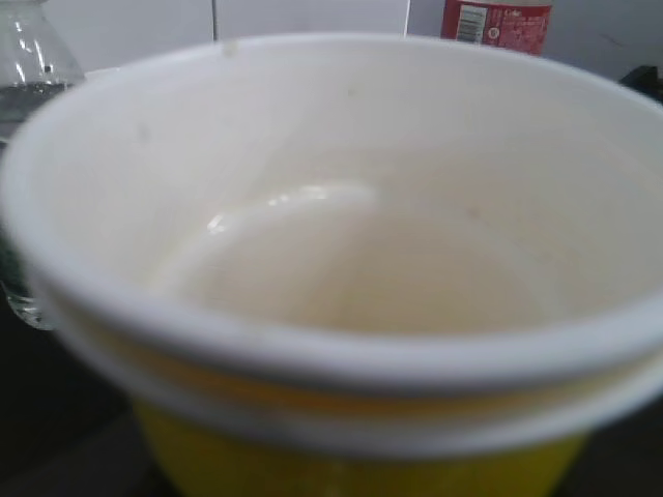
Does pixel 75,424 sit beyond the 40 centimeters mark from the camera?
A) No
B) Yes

A

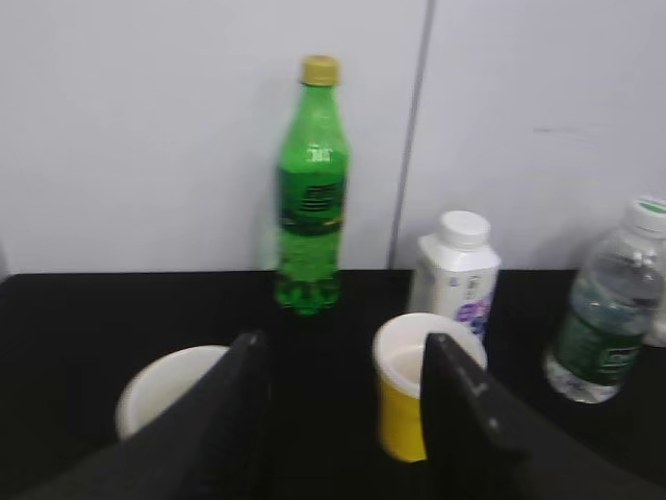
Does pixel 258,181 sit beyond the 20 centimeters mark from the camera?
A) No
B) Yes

B

